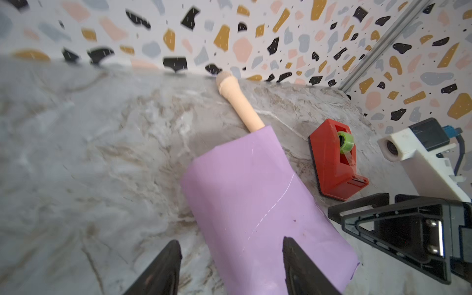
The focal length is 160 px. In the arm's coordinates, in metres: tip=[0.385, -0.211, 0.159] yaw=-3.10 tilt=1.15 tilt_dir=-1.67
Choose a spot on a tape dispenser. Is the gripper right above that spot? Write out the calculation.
Tape dispenser: at (334, 163)
Going straight down, the gripper lands at: (196, 274)
Offset right in the picture ~ 0.236 m
Offset up in the picture ~ 0.164 m
Picture right, in the arm's axes = (cos(yaw), sin(yaw)) = (cos(-3.10), sin(-3.10)) = (-0.999, -0.042)
Picture up, in the arm's axes = (-sin(yaw), cos(yaw)) = (0.042, -0.999)
Move = offset right * picture right + offset up * picture up = 0.236 * (-0.999, -0.042) + 0.164 * (0.042, -0.999) = (-0.229, -0.174) m
New position = tip + move = (0.385, -0.211) + (-0.229, -0.174) = (0.156, -0.385) m
Length of the move = sqrt((-0.229)**2 + (-0.174)**2) = 0.288 m
Lined up (within 0.02 m)? 0.288 >= 0.02, so no
